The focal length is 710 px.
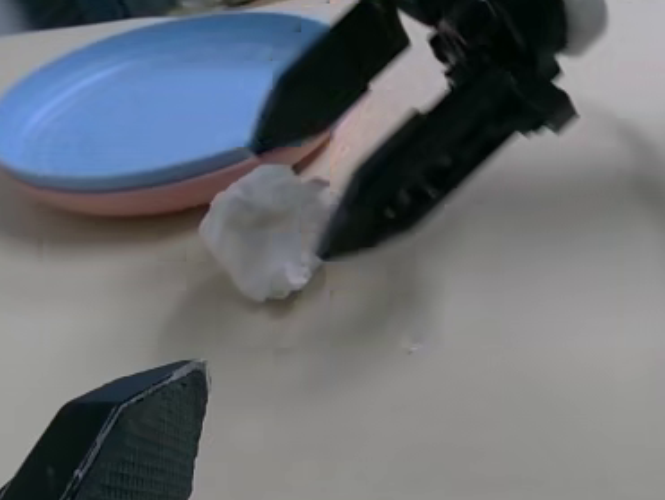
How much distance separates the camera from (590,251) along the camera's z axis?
269mm

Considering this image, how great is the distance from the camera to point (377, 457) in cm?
21.0

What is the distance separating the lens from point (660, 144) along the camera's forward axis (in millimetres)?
321

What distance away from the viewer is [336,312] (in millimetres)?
268

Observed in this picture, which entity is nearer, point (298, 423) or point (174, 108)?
point (298, 423)

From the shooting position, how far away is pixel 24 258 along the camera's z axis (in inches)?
13.25

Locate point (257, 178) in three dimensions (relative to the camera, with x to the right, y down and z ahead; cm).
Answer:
(-2.9, -2.8, 28.6)

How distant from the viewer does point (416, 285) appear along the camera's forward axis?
271 mm

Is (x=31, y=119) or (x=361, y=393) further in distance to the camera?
(x=31, y=119)

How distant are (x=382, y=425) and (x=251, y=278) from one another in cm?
8.7

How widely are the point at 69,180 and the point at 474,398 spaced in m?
0.203

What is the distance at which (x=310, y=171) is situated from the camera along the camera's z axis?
1.155ft

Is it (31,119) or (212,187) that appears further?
(31,119)

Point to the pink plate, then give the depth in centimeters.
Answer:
[103, 201], 32.4 centimeters

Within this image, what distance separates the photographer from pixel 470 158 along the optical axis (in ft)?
0.733

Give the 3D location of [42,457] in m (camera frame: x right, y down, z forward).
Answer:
(-0.029, 0.021, 0.070)

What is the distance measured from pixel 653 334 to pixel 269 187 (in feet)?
0.502

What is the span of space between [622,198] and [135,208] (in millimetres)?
213
